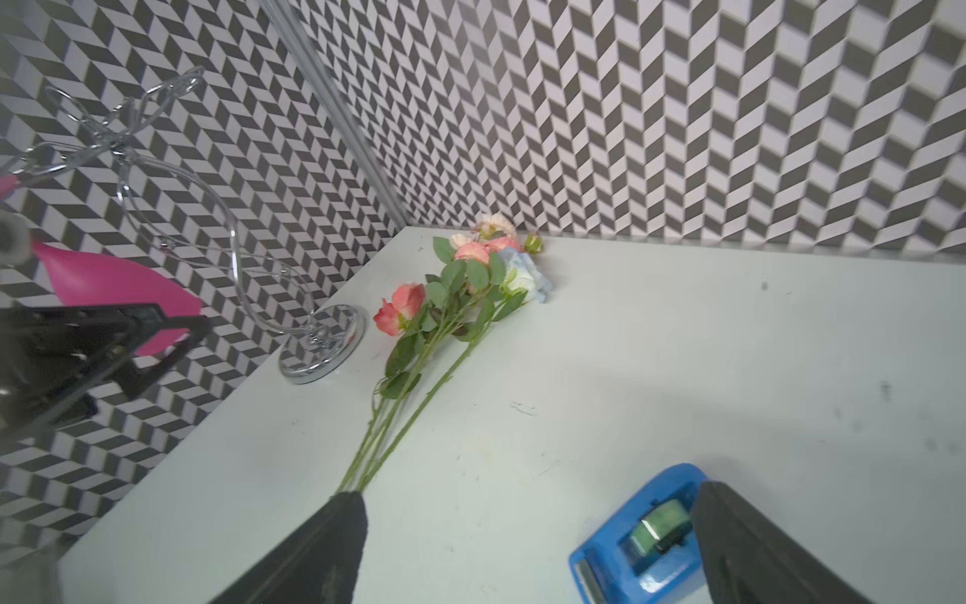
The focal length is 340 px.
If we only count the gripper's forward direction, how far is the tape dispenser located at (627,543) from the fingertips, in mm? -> 77mm
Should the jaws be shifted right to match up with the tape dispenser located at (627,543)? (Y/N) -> Y
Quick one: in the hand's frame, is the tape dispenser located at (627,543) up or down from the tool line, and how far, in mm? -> 148mm down
